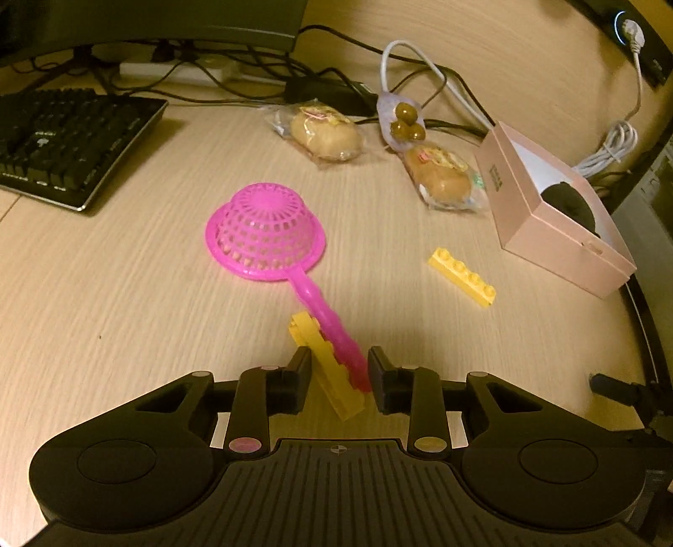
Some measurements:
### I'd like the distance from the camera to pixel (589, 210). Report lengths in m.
0.293

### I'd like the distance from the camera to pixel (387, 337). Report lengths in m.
0.193

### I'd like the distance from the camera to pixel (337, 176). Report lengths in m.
0.274

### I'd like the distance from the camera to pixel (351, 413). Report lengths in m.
0.149

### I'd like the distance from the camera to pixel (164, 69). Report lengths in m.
0.301

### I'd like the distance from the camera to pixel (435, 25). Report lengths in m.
0.297

